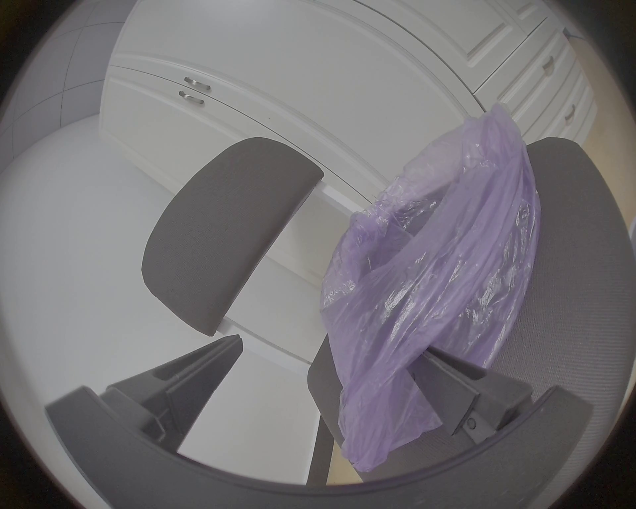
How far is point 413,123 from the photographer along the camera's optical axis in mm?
306

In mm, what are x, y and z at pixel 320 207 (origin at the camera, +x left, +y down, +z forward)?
(-8, -139, 487)

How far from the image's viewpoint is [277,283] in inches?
32.98

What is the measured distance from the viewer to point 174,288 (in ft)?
0.71

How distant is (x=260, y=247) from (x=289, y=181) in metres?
0.14

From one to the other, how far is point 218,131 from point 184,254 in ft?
1.28

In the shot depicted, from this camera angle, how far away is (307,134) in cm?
36.9

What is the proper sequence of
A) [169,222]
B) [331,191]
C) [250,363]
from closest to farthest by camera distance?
[169,222] < [331,191] < [250,363]

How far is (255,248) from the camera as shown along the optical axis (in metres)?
0.27

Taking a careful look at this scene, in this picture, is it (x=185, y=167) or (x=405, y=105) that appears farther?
(x=185, y=167)

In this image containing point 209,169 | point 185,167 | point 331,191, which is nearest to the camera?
point 209,169

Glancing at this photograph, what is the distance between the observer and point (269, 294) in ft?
2.61

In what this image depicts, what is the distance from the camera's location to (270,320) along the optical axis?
72.1 centimetres

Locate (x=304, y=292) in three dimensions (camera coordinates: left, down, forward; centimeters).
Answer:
(6.9, 19.6, 90.4)

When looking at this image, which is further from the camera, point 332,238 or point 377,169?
point 332,238

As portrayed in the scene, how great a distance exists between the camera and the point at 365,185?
427mm

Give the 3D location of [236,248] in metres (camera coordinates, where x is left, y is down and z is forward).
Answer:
(0.130, -0.011, 0.259)

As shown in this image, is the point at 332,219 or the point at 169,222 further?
the point at 332,219

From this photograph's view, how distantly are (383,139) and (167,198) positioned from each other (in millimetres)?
790

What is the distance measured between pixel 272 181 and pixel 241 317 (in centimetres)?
57.8

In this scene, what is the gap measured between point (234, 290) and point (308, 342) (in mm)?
614

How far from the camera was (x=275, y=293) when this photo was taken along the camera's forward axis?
2.653 feet

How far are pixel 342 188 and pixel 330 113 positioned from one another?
0.19 m
